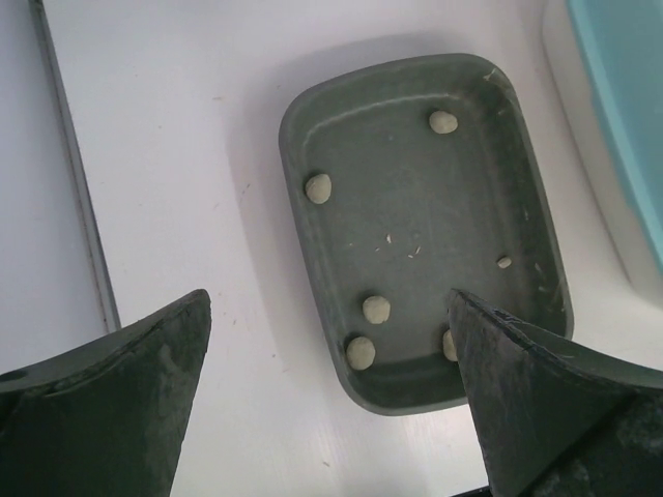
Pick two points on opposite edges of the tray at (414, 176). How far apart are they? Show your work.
Real size: about 25.9 cm
Opposite edges: (306, 263), (546, 202)
Size in the image = sqrt((546 - 306)^2 + (263 - 202)^2) = 248 px
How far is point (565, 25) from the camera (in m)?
0.417
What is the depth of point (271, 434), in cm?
46.2
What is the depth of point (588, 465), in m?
0.070
